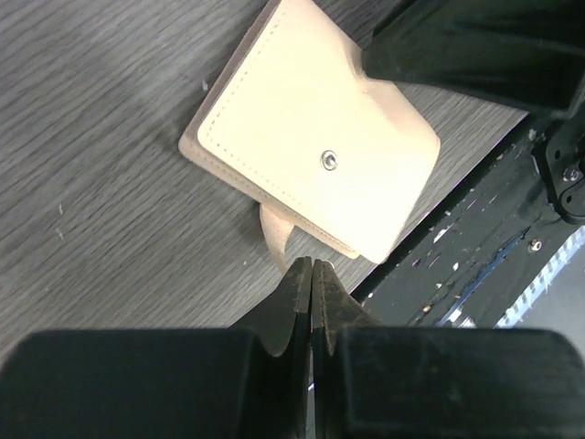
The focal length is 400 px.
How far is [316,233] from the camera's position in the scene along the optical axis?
0.591ft

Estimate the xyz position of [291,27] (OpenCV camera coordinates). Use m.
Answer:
(0.000, -0.072, 0.149)

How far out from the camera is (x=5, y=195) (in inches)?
5.47

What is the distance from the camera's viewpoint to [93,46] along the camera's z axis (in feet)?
0.457

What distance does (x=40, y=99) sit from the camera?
137 millimetres

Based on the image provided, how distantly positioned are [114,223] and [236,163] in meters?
0.053

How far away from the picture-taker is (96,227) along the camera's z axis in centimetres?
15.3

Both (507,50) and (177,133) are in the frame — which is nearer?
(507,50)

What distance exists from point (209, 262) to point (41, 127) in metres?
0.079

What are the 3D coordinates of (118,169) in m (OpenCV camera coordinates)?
(-0.065, -0.019, 0.152)

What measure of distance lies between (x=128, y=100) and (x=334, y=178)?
0.275 ft

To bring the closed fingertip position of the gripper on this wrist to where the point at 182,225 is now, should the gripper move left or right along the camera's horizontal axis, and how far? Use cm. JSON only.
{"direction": "left", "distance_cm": 5.2}

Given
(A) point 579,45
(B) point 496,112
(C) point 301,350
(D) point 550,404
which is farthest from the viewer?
(B) point 496,112

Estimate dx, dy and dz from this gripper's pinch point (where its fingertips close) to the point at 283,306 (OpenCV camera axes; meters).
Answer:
(-0.008, 0.002, -0.052)

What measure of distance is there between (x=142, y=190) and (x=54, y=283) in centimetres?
4.7

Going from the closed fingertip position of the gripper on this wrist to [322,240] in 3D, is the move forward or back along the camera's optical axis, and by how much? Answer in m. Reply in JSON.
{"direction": "forward", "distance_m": 0.035}

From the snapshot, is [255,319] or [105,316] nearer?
[255,319]

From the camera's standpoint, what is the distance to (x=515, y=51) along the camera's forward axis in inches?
5.04

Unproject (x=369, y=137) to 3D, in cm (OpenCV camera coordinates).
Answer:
(3.4, -3.6, 17.1)

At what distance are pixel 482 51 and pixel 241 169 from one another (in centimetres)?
9.5

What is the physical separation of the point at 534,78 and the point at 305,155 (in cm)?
8.6

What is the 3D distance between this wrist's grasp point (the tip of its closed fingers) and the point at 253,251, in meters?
0.042

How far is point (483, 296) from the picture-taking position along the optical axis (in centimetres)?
26.4

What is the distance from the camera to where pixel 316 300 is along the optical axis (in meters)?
0.102

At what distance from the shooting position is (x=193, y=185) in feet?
0.541

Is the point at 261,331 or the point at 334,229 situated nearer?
the point at 261,331

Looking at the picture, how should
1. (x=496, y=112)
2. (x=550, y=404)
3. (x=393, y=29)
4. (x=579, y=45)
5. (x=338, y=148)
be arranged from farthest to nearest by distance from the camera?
1. (x=496, y=112)
2. (x=338, y=148)
3. (x=393, y=29)
4. (x=579, y=45)
5. (x=550, y=404)
